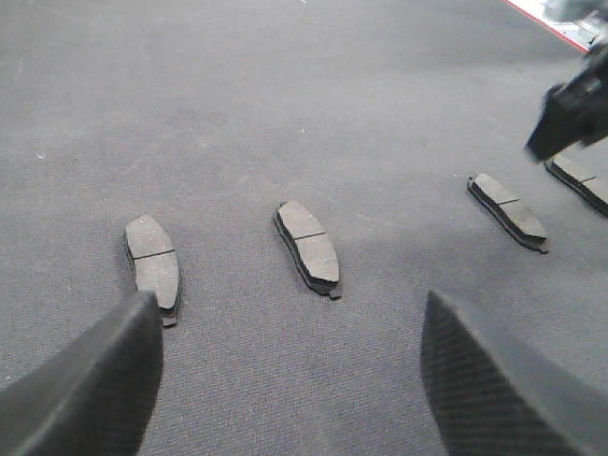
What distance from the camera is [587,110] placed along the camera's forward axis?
0.428 metres

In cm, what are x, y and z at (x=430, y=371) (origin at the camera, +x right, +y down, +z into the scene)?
(2.8, 3.1, 11.9)

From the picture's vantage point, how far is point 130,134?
0.559 metres

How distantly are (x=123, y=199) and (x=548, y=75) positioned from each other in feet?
2.294

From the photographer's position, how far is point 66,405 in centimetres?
7.9

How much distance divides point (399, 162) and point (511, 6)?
0.686m

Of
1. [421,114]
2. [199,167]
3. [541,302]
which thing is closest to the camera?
[541,302]

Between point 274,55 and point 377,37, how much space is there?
8.17 inches

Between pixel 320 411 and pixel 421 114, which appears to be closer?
pixel 320 411

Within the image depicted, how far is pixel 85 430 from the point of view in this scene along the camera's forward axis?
0.272 feet

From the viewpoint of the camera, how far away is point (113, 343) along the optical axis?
3.82 inches

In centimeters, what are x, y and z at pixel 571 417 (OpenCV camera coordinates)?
(3.7, 2.6, 7.6)

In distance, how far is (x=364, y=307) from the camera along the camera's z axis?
444mm

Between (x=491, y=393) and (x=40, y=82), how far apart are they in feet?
2.118

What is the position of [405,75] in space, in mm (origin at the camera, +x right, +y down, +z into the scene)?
(148, -224, 769)

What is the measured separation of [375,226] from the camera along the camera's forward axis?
518 mm

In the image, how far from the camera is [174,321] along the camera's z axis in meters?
0.399

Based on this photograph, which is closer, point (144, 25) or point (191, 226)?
point (191, 226)

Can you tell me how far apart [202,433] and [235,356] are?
59 mm

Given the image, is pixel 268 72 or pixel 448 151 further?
pixel 268 72

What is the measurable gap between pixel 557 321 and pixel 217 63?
50.9 cm

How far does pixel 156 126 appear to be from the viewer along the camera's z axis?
57.8 centimetres

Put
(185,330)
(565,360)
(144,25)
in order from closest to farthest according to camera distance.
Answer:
(185,330), (565,360), (144,25)
